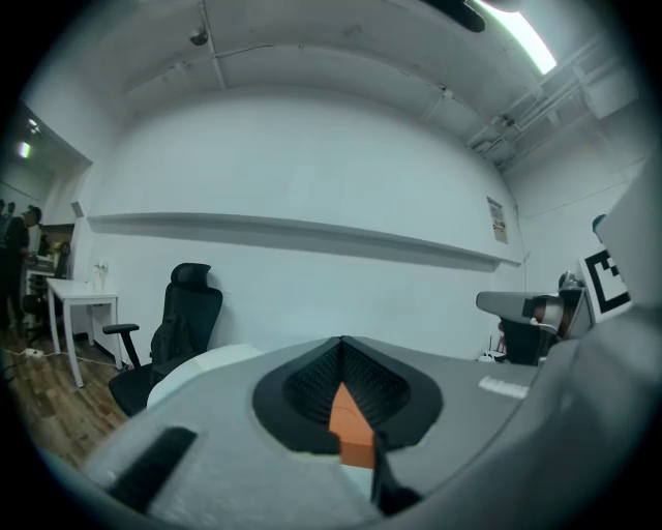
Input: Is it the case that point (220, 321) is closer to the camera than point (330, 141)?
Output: Yes.
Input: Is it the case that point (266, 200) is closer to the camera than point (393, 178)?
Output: Yes.
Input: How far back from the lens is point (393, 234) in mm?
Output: 1027
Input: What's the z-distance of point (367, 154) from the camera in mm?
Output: 1069
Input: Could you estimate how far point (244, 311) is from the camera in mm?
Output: 931
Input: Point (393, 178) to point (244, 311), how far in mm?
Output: 1444
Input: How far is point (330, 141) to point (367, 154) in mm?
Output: 308
